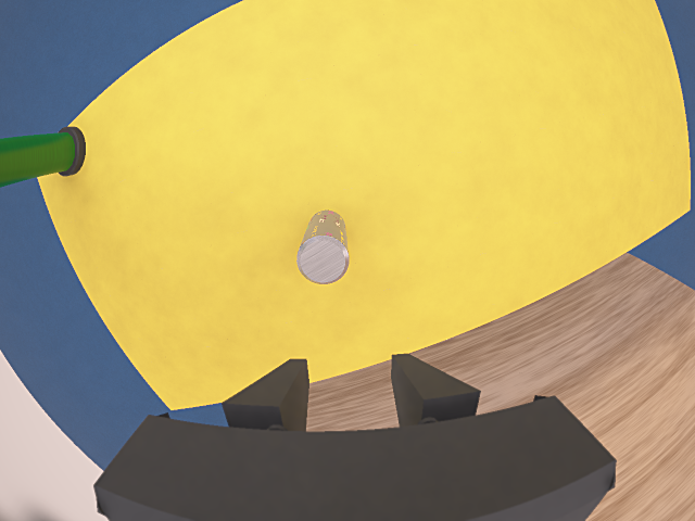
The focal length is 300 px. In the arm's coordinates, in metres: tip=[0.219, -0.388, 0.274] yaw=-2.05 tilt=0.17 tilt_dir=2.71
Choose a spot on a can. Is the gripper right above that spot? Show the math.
Can: pixel (324, 249)
Going straight down, the gripper lands at: (340, 210)
Gap right in the image: about -0.019 m
Gap up in the image: about -0.010 m
Image right, in the arm's axes = (cos(yaw), sin(yaw)) = (cos(-2.05), sin(-2.05)) = (-0.461, -0.887)
Image up, in the arm's axes = (-sin(yaw), cos(yaw)) = (0.887, -0.461)
Move = gap right * image right + gap up * image up = -0.019 * (-0.461, -0.887) + (-0.010) * (0.887, -0.461) = (0.000, 0.021) m
Target = tip + move = (0.219, -0.388) + (0.000, 0.021) = (0.219, -0.367) m
Length of the move = sqrt(0.000^2 + 0.021^2) = 0.021 m
Lined up (within 0.02 m)? 0.021 >= 0.02, so no
